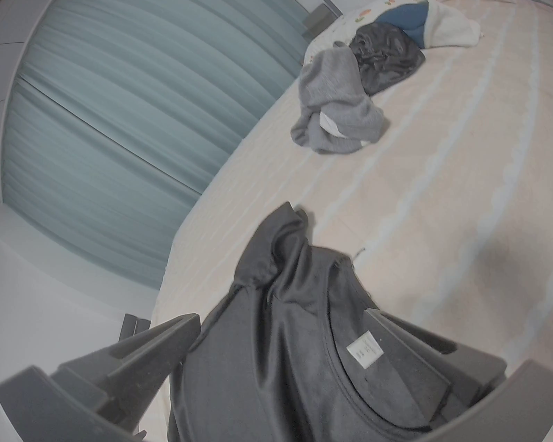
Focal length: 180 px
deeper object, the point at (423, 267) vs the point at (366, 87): The point at (366, 87).
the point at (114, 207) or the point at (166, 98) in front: The point at (166, 98).
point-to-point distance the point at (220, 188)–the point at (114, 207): 1.38 m.
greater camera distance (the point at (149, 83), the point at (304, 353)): The point at (149, 83).
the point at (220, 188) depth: 0.80 m.
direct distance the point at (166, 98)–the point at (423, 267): 1.57 m.
